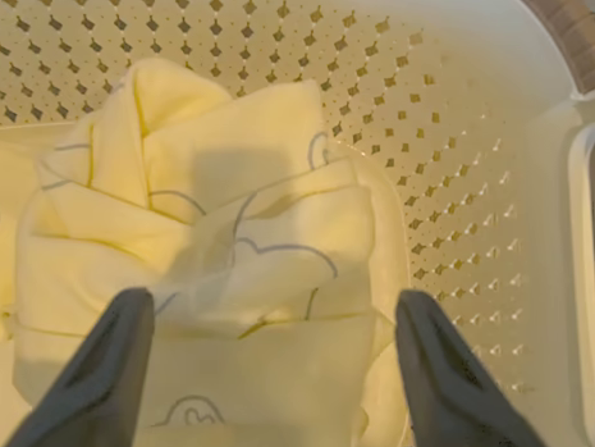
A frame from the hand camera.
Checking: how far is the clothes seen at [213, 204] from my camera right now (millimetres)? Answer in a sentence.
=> The clothes seen at [213, 204] are at a depth of 212 millimetres.
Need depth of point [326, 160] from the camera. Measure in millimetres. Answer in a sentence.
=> The camera is separated from point [326, 160] by 224 millimetres.
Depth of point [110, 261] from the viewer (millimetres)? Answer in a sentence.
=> The scene depth at point [110, 261] is 201 millimetres.
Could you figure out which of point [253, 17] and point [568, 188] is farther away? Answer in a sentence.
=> Between point [253, 17] and point [568, 188], the more distant from the lens is point [253, 17].
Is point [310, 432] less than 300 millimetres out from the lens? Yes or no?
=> Yes.
